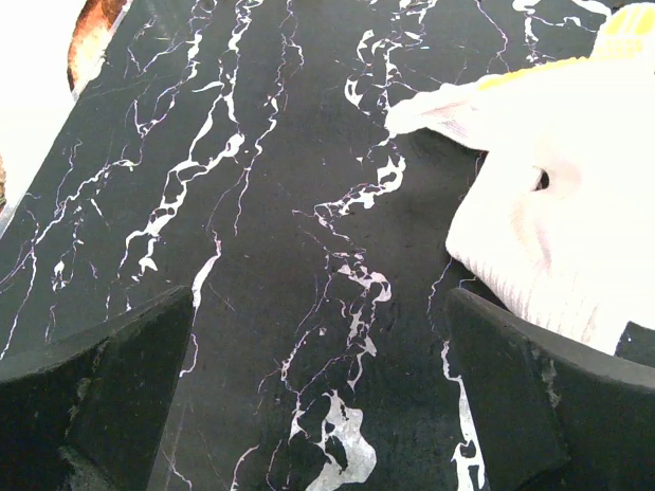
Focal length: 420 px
What's the straight distance from point (x=299, y=324) over to point (x=284, y=240)? (in cm)
5.1 cm
Report the point-to-point distance between point (x=88, y=267) and point (x=23, y=466). (in cm)
20.2 cm
Work out how far point (x=88, y=267) is from the camera's viewpoint. (in cm)
24.5 cm
Could you estimate how far point (x=299, y=324) is from the camera? (in cm)
21.3 cm
Distance of point (x=478, y=417) from the lens? (in cm)
12.1 cm
